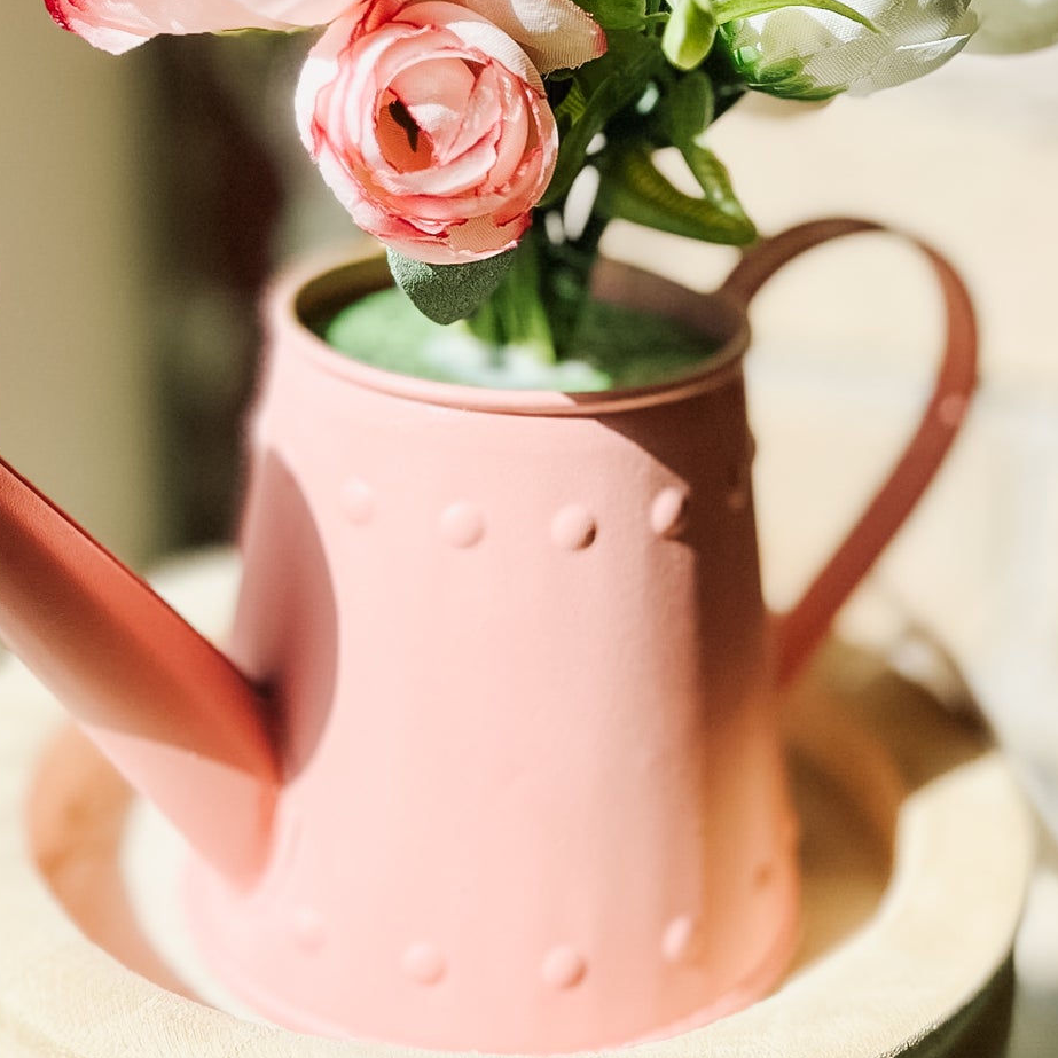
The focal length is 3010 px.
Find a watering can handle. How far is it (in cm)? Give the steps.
Pixel: (914, 453)
Opposite edges: (785, 686), (888, 227)
Span in pixels = √((888 - 785)² + (686 - 227)²) = 470 px
Actual span ≈ 6.7 cm
Depth = focal length × actual span / span in pixels = 3010 × 6.7 / 470 = 42.9 cm
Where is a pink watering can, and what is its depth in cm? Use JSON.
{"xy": [391, 643], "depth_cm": 37.5}
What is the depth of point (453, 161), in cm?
32.7
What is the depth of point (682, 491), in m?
0.373
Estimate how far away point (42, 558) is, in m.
0.369
